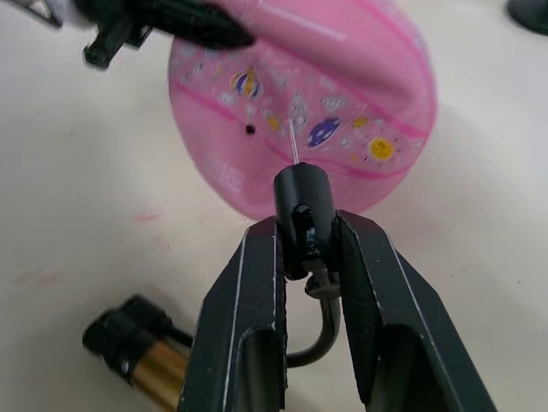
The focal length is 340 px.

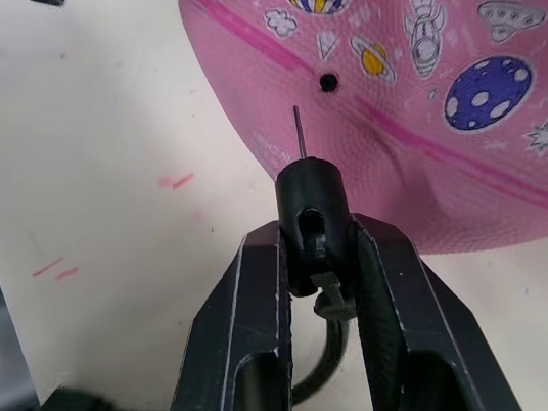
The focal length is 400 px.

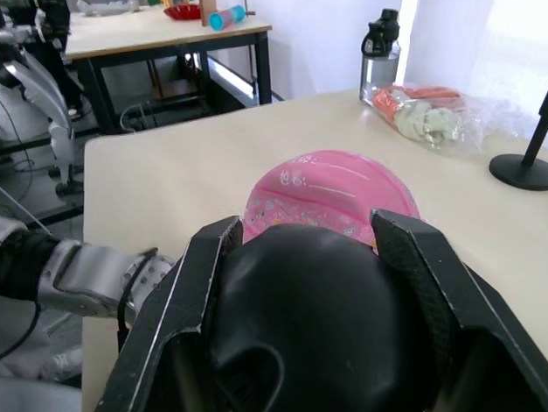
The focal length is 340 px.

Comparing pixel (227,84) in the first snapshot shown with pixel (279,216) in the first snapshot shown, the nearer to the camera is pixel (279,216) in the first snapshot shown.
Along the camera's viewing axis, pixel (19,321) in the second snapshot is 0.25 metres out.
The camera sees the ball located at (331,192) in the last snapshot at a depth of 0.32 metres.
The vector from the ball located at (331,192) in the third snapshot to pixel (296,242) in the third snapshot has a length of 0.26 metres.
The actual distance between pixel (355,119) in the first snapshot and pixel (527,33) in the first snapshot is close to 0.39 metres.
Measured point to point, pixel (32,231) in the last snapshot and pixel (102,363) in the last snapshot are 0.14 metres apart.
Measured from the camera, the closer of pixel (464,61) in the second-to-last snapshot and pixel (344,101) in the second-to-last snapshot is pixel (464,61) in the second-to-last snapshot.
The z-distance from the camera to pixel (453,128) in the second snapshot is 0.12 metres.
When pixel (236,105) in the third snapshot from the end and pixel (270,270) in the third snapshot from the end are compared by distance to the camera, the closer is pixel (270,270) in the third snapshot from the end.
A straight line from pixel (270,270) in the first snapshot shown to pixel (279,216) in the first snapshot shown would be 0.03 metres long.
